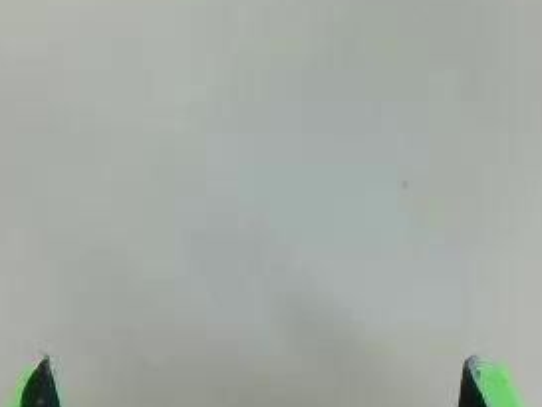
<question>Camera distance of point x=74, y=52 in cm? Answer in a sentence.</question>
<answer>Point x=74, y=52 is at a depth of 25.4 cm.</answer>
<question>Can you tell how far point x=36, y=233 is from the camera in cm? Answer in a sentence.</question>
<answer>The estimated depth of point x=36, y=233 from the camera is 24.4 cm.</answer>
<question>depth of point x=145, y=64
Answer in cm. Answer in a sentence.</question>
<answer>Measured from the camera, point x=145, y=64 is 25.8 cm away.</answer>
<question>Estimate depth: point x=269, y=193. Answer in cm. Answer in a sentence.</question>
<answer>The depth at point x=269, y=193 is 25.9 cm.</answer>
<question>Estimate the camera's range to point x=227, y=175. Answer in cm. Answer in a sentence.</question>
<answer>From the lens, point x=227, y=175 is about 25.8 cm away.</answer>
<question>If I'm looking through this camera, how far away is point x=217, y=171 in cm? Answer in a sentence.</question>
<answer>Point x=217, y=171 sits 25.7 cm from the camera.</answer>
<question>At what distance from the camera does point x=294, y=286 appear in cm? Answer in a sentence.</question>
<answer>Point x=294, y=286 appears at a camera distance of 25.6 cm.</answer>
